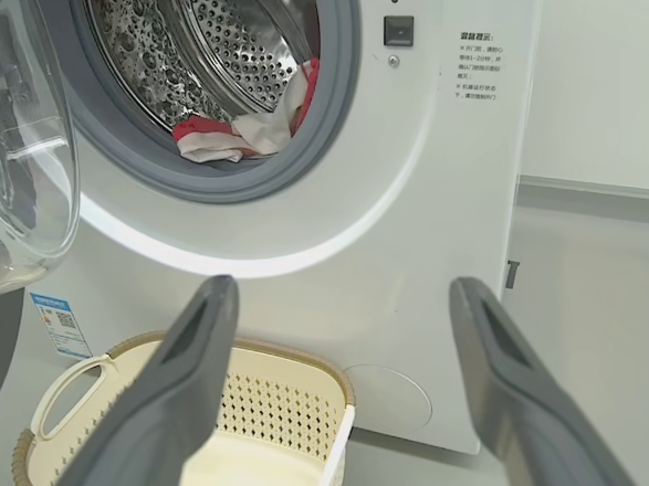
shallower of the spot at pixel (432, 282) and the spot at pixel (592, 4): the spot at pixel (432, 282)
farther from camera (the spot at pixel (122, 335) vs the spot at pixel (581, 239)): the spot at pixel (581, 239)
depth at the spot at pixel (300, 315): 21.2 in
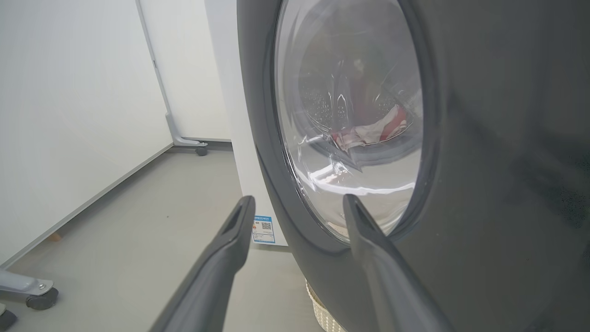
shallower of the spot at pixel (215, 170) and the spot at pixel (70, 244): the spot at pixel (70, 244)
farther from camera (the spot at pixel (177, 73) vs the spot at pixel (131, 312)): the spot at pixel (177, 73)
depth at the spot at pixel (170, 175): 40.2 in
